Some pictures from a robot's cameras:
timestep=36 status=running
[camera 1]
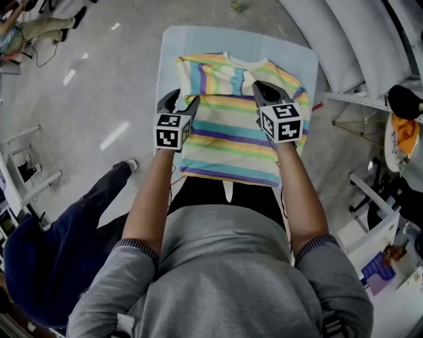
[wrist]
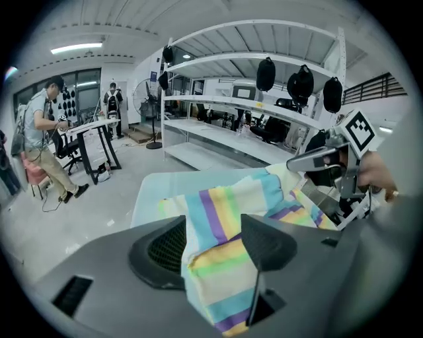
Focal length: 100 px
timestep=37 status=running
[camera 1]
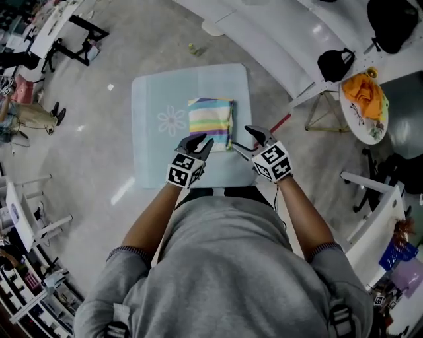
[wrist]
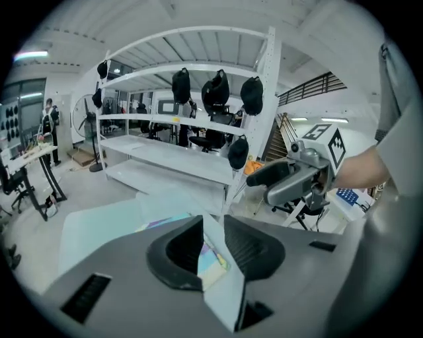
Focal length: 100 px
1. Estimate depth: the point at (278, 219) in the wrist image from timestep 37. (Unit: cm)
125.0 centimetres
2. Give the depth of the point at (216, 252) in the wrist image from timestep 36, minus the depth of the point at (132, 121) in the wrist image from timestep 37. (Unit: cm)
-390.8 centimetres
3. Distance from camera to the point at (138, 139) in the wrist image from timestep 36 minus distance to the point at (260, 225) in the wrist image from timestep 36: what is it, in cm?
202.5 centimetres
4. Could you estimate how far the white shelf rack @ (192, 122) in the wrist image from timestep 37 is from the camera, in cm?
69.9 centimetres
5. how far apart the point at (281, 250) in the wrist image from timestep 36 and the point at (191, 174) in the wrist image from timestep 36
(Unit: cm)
35.3 centimetres
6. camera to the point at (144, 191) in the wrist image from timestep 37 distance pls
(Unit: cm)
108.0 centimetres
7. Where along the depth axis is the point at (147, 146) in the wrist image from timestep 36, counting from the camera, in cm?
193.6 centimetres
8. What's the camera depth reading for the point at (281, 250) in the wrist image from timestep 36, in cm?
4.0 centimetres
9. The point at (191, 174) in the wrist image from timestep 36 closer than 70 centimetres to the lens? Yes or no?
yes
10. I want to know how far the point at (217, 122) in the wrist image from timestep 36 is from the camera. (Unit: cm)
356.6 centimetres
